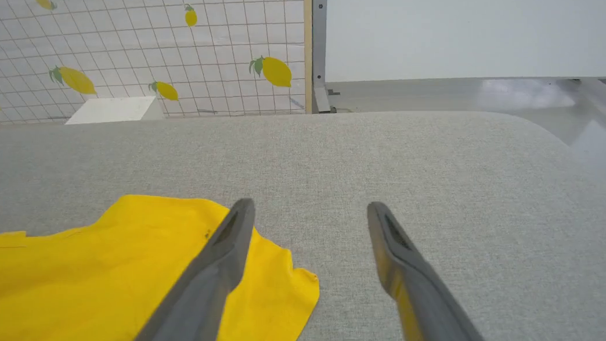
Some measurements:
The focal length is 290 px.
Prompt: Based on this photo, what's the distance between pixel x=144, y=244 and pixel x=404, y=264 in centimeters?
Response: The distance is about 19.3 cm.

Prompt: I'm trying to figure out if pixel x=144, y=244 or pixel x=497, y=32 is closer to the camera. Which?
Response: The nearer one is pixel x=144, y=244.

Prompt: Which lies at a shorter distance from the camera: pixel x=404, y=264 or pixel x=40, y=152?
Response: It's pixel x=404, y=264.

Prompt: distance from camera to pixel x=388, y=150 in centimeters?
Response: 31.0 cm.

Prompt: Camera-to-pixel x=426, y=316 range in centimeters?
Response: The depth is 6.1 cm.

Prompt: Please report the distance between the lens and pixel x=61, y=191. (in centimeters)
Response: 26.4 cm.

